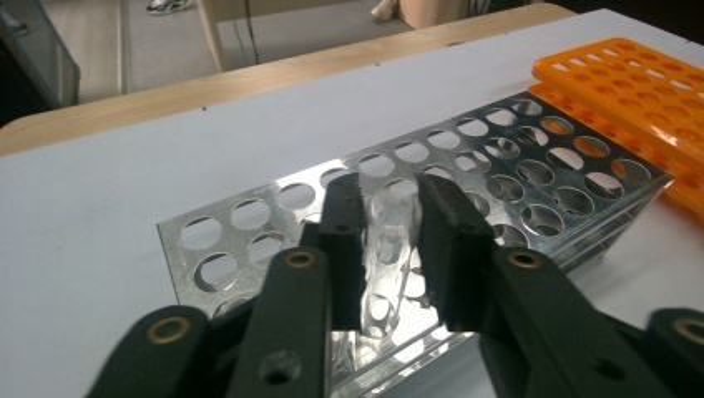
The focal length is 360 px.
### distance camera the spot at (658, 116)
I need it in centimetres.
27.1 centimetres

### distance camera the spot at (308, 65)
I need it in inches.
18.1 inches

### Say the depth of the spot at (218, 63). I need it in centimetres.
160.5 centimetres

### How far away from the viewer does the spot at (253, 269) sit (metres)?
0.149 metres

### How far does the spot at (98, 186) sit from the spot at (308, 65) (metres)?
0.278 metres

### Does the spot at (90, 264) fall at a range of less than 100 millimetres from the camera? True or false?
false

